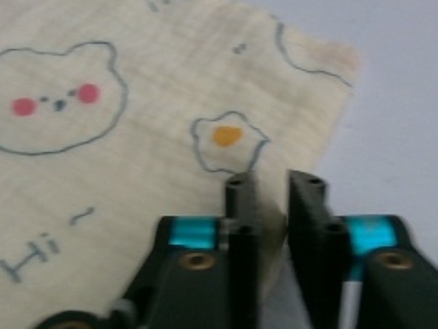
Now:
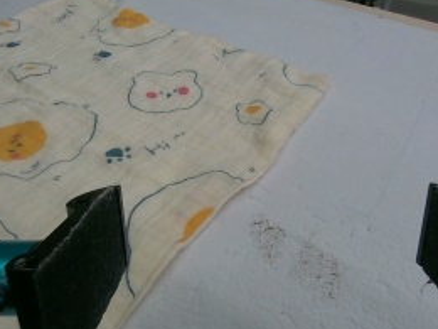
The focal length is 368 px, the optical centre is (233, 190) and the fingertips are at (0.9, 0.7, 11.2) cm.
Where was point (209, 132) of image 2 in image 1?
[146, 203]
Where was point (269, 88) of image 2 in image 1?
[254, 83]
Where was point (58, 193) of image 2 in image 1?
out of view
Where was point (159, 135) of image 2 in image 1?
[36, 220]
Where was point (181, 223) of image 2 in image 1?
out of view
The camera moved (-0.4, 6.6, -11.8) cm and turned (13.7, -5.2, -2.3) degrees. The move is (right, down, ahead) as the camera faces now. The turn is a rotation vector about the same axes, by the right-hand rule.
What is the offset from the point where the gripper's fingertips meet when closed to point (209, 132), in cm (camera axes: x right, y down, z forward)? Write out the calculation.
In image 1: (146, 203)
Lens distortion: small
With the camera's turn undone = (146, 203) rotated by (-13.7, 5.2, 2.3) degrees = (176, 290)
Parallax in y = 290 − 132 = 158 px
Pixels from centre = 290 − 190 = 100 px
Depth = (focal length × move down − pixels from centre × move ahead) ÷ parallax = (368 × 6.6 − 100 × (-11.8)) ÷ 158 = (2428.8 − (-1180)) ÷ 158 = 3608.8 ÷ 158 = 22.8 cm
Right of the camera = (x − centre x) × depth ÷ focal length = (209 − 233) × 22.8 ÷ 368 = -1.5 cm
Down from the camera = (y − centre y) × depth ÷ focal length = (132 − 190) × 22.8 ÷ 368 = -3.6 cm
From the fingertips = (right, down, depth) − fingertips = (-1.5, -3.6, 22.8) − (0.9, 0.7, 11.2) = (-2.4, -4.3, 11.6) cm
If I closed now, would that point be between the fingertips? no
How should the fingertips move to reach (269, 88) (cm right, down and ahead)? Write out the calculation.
In image 1: (254, 83)
Lens distortion: small
With the camera's turn undone = (254, 83) rotated by (-13.7, 5.2, 2.3) degrees = (289, 175)
Parallax in y = 175 − 88 = 87 px
Pixels from centre = 175 − 190 = -15 px
Depth = (focal length × move down − pixels from centre × move ahead) ÷ parallax = (368 × 6.6 − (-15) × (-11.8)) ÷ 87 = (2428.8 − 177) ÷ 87 = 2251.8 ÷ 87 = 25.9 cm
Right of the camera = (x − centre x) × depth ÷ focal length = (269 − 233) × 25.9 ÷ 368 = 2.5 cm
Down from the camera = (y − centre y) × depth ÷ focal length = (88 − 190) × 25.9 ÷ 368 = -7.2 cm
From the fingertips = (right, down, depth) − fingertips = (2.5, -7.2, 25.9) − (0.9, 0.7, 11.2) = (1.6, -7.9, 14.7) cm
If I closed now, would that point be between the fingertips? no
